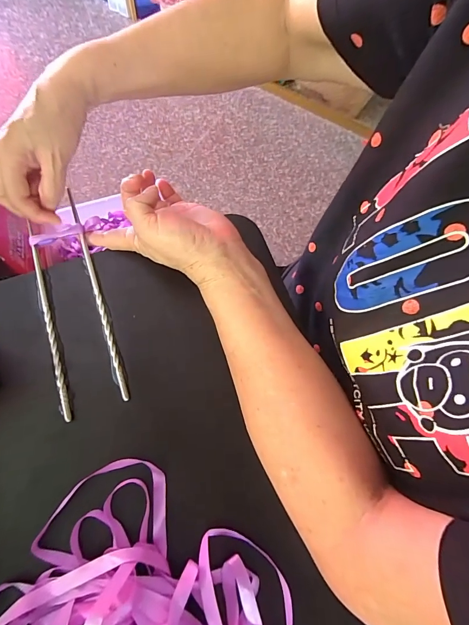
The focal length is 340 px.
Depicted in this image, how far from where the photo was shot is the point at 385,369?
224 millimetres

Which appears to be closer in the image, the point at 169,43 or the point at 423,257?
the point at 423,257

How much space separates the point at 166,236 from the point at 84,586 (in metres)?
0.257

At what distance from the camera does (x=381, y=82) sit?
279 mm

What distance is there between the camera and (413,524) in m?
0.196

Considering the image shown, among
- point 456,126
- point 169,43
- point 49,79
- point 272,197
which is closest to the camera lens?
point 456,126

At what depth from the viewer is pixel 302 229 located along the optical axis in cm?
124.8

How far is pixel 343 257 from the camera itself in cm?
26.8

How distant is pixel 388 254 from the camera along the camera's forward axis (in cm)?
22.2

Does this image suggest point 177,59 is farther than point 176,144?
No

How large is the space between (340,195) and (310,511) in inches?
9.35

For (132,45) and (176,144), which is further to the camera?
(176,144)

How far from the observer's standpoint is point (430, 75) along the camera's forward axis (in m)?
0.198

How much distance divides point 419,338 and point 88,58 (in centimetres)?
32.5

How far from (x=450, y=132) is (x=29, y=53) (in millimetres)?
1982

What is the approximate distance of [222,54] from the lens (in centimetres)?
30.2

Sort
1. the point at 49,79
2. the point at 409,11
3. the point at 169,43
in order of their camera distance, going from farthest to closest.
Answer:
the point at 169,43
the point at 49,79
the point at 409,11

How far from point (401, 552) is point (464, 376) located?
95 millimetres

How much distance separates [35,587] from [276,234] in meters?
1.138

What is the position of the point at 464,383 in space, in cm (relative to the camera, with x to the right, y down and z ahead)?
(11.0, 3.4, 17.8)

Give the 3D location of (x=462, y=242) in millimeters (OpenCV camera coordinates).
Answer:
(122, -39, 198)

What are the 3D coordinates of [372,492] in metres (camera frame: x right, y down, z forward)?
(0.082, 0.109, 0.219)

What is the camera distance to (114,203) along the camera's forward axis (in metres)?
0.749
